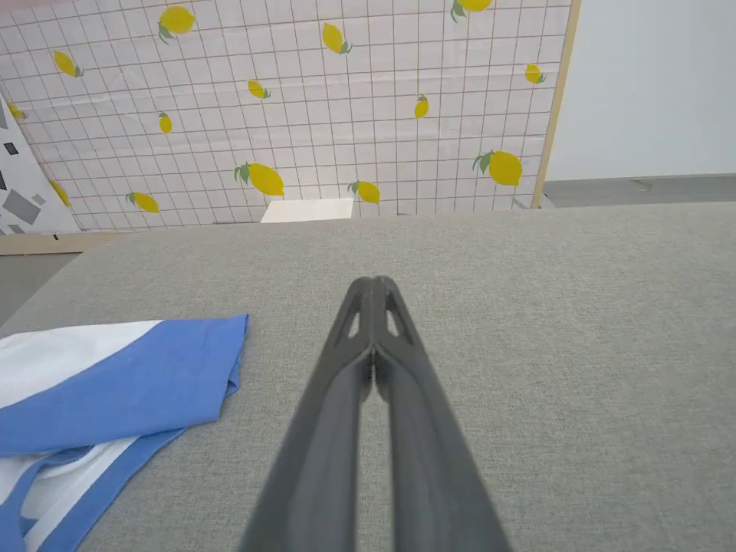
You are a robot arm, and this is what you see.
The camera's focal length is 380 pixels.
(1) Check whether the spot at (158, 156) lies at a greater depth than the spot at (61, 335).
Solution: Yes
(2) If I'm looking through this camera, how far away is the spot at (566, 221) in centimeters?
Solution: Close to 41.0 cm.
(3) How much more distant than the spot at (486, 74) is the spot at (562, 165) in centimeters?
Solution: Just about 30.8 cm.
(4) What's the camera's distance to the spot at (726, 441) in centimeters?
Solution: Somewhere near 21.1 cm.
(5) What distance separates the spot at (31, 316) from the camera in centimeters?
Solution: The camera is 36.1 cm from the spot at (31, 316).
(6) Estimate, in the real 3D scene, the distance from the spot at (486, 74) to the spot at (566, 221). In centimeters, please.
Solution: 51.9 cm or so.
